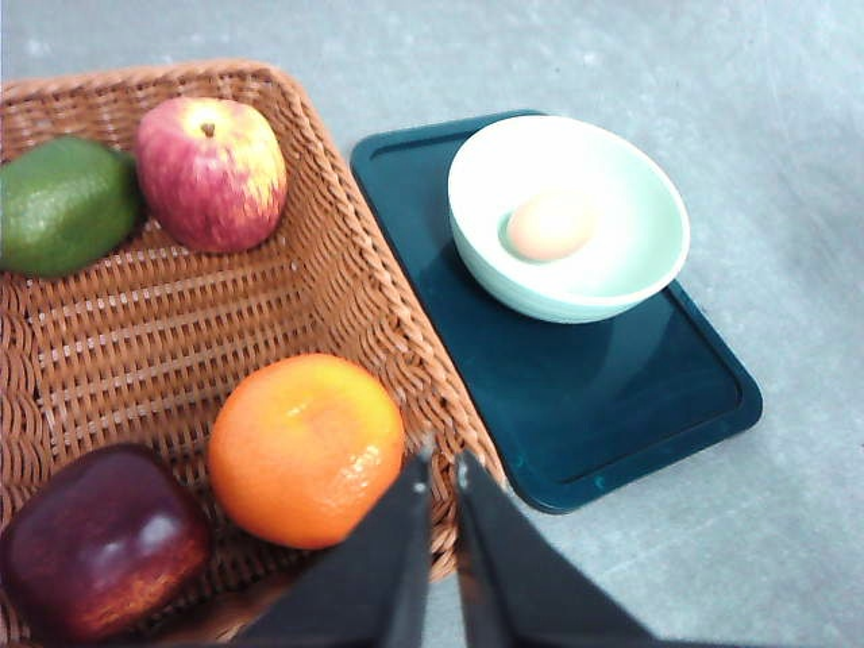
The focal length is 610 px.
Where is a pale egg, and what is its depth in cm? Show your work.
Pixel: (547, 228)
Edges: (509, 246), (591, 205)
Span in the image = √((591 - 509)² + (246 - 205)²) = 92 px
Physical span ≈ 5.5 cm
Depth = focal length · physical span / span in the image = 610 · 5.5 / 92 = 36.5 cm
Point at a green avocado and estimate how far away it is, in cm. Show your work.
Pixel: (70, 196)
Edges: (71, 137), (71, 272)
Span in the image = 272 - 137 = 135 px
Physical span ≈ 6.4 cm
Depth = focal length · physical span / span in the image = 610 · 6.4 / 135 = 28.9 cm
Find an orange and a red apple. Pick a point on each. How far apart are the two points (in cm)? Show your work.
Orange: at (307, 439), depth ≈ 23.0 cm
Red apple: at (211, 165), depth ≈ 28.5 cm
Offset in the image plane ≈ 13.0 cm
Depth offset = 28.5 - 23.0 = 5.5 cm
Straight-line distance = √(offset in the image plane² + depth offset²) = √(13.0² + 5.5²) = 14.1 cm
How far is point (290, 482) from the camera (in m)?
0.223
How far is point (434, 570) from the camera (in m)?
0.221
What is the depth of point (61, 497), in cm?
20.4
